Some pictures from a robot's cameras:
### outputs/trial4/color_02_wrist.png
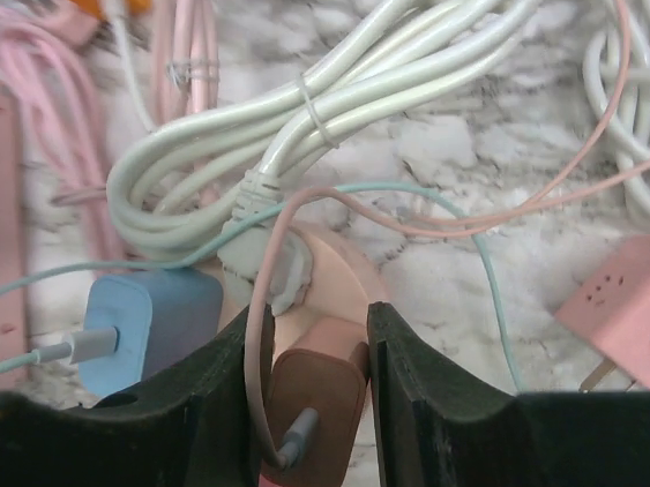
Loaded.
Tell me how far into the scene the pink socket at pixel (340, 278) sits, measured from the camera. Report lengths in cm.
16.8
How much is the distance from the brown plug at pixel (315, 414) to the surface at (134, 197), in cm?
11.1
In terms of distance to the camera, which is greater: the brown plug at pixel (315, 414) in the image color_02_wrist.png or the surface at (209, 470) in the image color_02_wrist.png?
brown plug at pixel (315, 414) in the image color_02_wrist.png
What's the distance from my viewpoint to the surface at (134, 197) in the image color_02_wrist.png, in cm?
17.8
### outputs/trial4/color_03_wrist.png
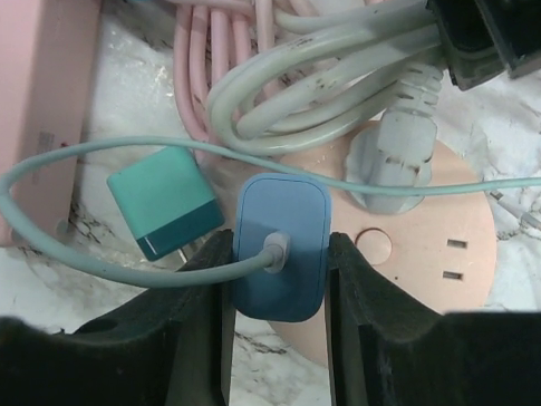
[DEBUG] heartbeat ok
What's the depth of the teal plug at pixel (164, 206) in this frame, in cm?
20.5
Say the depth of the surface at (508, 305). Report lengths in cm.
25.1
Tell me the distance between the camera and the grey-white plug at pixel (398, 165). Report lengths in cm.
15.7
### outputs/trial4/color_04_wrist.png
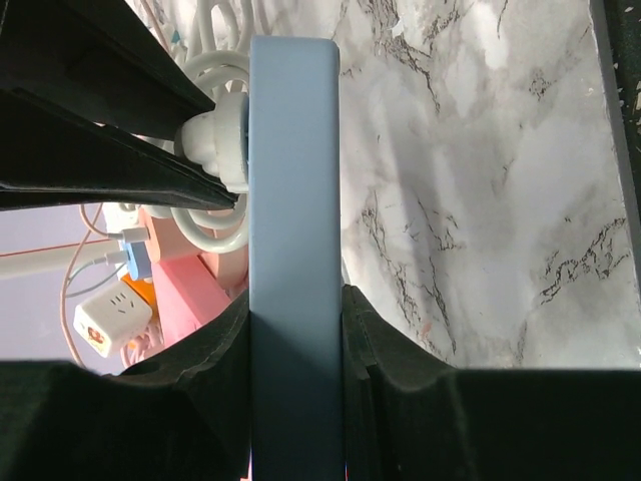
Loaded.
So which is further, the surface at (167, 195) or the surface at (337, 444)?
surface at (167, 195)
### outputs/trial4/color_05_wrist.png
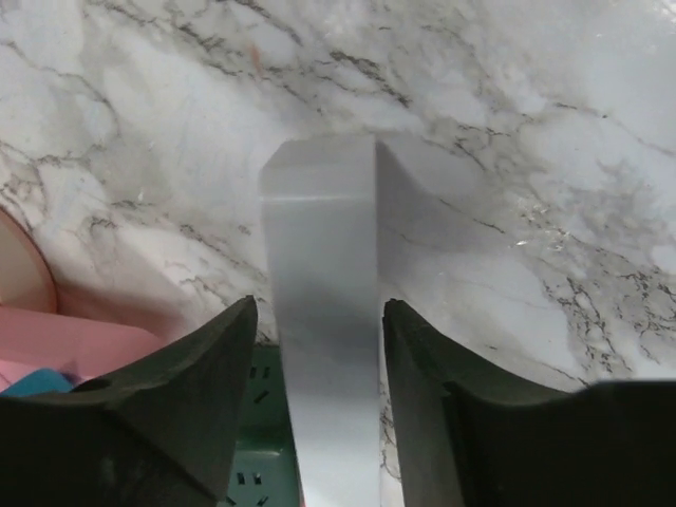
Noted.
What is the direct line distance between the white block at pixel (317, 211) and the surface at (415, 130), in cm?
5.5
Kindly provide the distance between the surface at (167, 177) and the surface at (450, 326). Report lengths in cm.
13.5
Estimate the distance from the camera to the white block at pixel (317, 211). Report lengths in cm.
10.5
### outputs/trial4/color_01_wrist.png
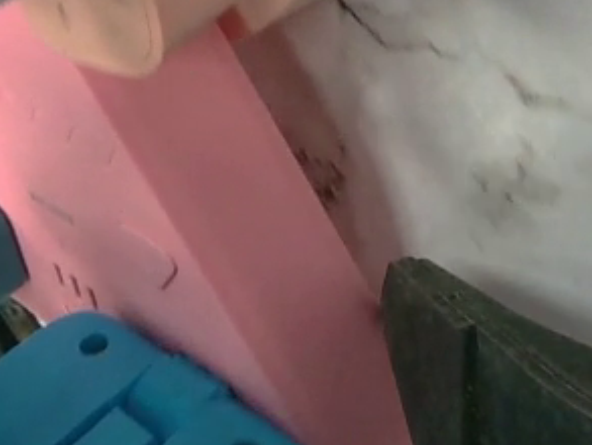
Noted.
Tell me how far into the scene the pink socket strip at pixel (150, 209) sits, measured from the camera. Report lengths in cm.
13.8
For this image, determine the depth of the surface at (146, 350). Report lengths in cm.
15.6
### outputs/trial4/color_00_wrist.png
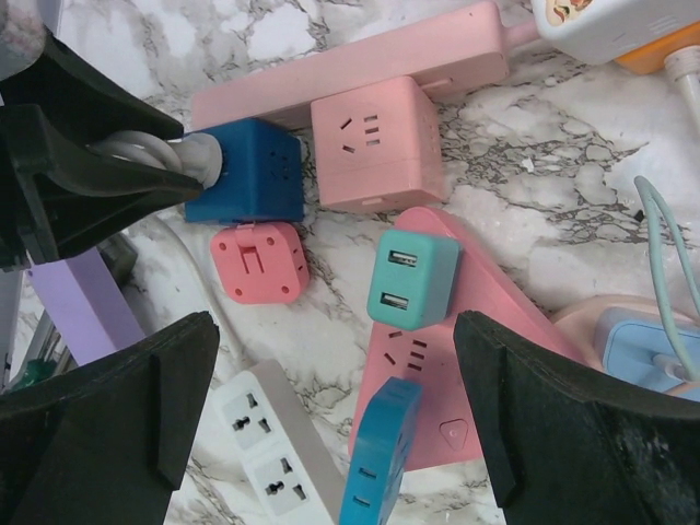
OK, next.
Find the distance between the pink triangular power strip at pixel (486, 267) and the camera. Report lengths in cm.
20.6
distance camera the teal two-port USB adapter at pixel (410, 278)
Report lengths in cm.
17.5
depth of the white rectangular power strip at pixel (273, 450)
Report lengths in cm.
29.3
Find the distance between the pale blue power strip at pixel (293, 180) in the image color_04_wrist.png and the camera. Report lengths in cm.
11.3
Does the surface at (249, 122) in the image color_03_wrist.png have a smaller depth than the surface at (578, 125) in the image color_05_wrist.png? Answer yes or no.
No.
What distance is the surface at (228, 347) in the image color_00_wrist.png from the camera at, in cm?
34.5
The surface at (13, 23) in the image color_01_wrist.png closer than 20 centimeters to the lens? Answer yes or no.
Yes.
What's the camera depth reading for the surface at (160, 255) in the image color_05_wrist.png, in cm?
19.8
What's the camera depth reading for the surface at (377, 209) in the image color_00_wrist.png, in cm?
26.4
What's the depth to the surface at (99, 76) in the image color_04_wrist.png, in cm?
12.4
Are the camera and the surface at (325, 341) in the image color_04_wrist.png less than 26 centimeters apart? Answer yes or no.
Yes.
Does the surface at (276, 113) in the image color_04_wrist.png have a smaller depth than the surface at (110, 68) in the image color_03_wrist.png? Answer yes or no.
Yes.
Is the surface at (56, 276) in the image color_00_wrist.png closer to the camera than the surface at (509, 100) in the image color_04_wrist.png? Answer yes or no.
No.
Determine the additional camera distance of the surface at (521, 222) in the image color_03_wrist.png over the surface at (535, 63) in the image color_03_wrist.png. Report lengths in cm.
17.6
